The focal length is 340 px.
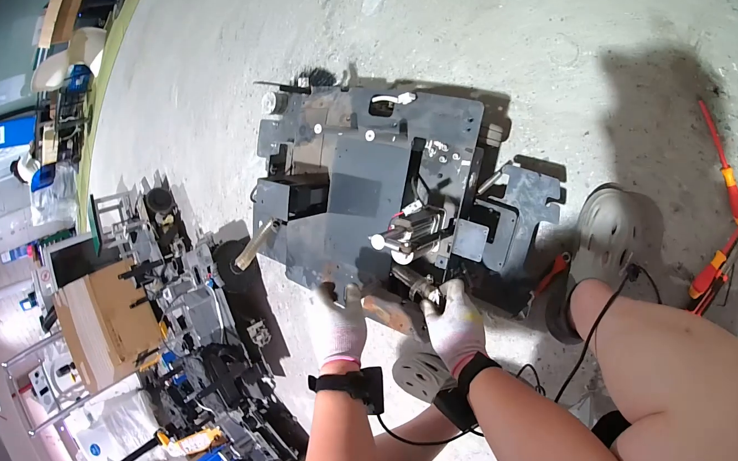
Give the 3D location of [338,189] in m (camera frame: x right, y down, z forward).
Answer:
(-0.059, -0.078, 0.635)

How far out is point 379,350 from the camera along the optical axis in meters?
0.87

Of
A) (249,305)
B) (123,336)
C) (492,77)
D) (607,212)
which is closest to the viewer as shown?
(607,212)

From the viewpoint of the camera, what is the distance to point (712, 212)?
1.260 feet

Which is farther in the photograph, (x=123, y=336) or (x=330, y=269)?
(x=123, y=336)

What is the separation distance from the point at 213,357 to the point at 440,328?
71.2cm

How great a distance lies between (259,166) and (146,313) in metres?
1.28

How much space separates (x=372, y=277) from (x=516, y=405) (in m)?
0.36

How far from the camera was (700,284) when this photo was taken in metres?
0.40

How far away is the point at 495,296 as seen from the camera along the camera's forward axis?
1.949 ft

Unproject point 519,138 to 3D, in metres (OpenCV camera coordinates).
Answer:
(0.278, -0.185, 0.590)

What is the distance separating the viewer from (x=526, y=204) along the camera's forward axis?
0.52 metres

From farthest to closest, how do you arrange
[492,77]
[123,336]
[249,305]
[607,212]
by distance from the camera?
[123,336] → [249,305] → [492,77] → [607,212]

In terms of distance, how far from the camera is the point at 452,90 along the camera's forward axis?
2.143ft

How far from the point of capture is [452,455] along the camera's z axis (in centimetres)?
80.3

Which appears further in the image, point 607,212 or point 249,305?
point 249,305

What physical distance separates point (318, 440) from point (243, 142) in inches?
36.88

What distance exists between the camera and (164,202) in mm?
1368

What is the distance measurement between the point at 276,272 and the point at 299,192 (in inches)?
20.74

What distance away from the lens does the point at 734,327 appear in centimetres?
35.6

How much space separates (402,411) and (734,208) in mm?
966

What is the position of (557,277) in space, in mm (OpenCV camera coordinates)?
(360, 83, 576)

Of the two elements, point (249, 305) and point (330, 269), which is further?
point (249, 305)
